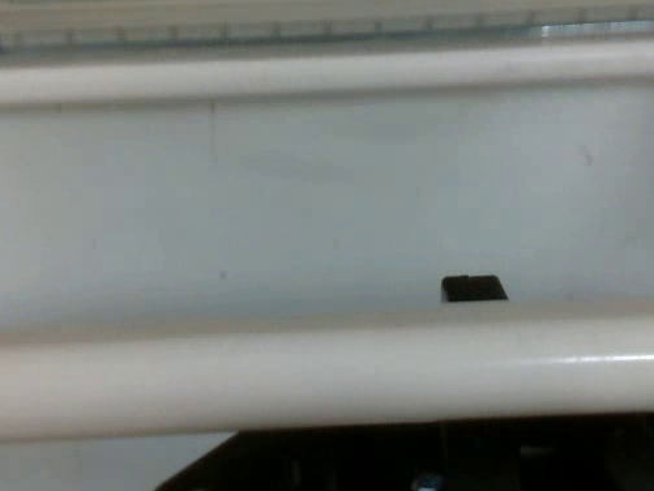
What's the depth to the spot at x=372, y=256 in cm?
Answer: 35.1
Distance of the spot at x=343, y=195 from the lens in cm?
Answer: 36.5
How much distance lies between the spot at x=372, y=256 and the spot at x=186, y=257, point to point in cm?
Answer: 8.3
what is distance of the spot at x=123, y=124 to the camera
Answer in cm.
Answer: 38.4
From the spot at x=484, y=133, how far is the spot at x=343, y=195 in cm?
Answer: 7.6
Can you tell how far the spot at x=484, y=133 is from the camera in cm?
Answer: 37.7
i need the depth for the spot at x=135, y=297
Answer in cm.
Answer: 34.7
Is the spot at x=186, y=257 in excess of 76cm from the lens?
Answer: nope
